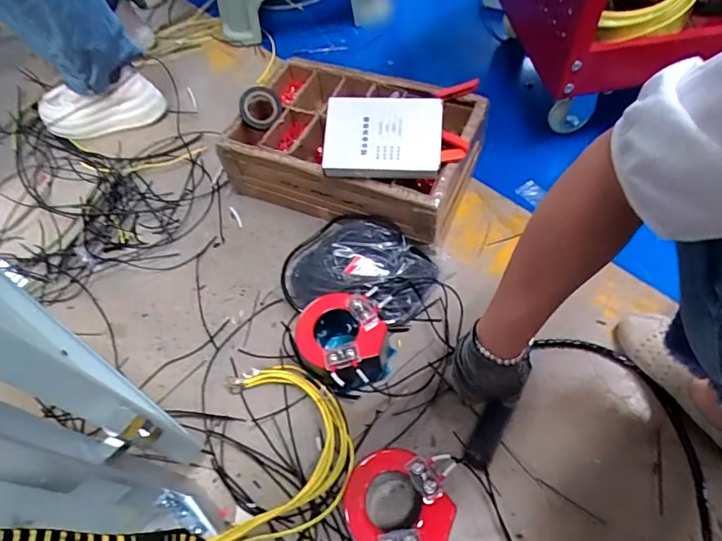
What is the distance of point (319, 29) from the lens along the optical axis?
3.340 ft

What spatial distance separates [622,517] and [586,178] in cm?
41.2

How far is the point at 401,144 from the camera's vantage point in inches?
26.80

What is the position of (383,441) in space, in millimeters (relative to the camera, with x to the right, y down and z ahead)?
(30, 223, 610)

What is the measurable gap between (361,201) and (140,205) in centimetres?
40.6

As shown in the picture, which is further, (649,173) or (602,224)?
(602,224)

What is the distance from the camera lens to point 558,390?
62.1 centimetres

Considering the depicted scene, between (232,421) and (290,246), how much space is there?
0.971 ft

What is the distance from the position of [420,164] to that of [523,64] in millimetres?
565

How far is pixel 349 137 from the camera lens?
0.67m

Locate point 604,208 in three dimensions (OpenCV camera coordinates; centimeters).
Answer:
(19.6, -5.0, 37.7)

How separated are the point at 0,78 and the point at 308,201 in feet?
2.60

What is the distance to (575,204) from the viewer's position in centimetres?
38.3

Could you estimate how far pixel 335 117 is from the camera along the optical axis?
68.5 cm

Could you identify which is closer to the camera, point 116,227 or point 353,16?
point 116,227

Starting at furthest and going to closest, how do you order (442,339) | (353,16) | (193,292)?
(353,16)
(193,292)
(442,339)

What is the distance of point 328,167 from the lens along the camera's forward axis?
68.4 cm

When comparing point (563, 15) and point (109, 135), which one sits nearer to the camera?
point (563, 15)

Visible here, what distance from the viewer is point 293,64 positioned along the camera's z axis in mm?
855

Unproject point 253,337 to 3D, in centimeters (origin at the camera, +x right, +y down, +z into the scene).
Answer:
(-16.1, 10.0, 70.3)

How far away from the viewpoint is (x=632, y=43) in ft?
2.31

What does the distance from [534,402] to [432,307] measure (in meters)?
0.19

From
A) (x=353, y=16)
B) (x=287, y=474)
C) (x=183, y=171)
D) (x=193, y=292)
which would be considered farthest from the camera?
(x=353, y=16)
